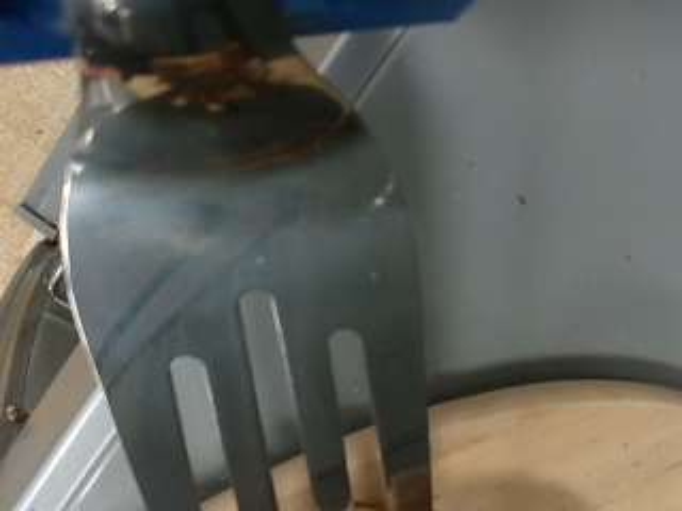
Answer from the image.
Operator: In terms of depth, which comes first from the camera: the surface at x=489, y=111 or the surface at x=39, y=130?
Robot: The surface at x=489, y=111
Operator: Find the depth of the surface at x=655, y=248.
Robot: Around 0.143 m
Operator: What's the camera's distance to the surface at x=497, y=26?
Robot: Around 0.122 m
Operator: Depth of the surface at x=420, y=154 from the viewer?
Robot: Around 0.128 m
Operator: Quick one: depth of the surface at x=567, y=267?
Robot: Around 0.142 m
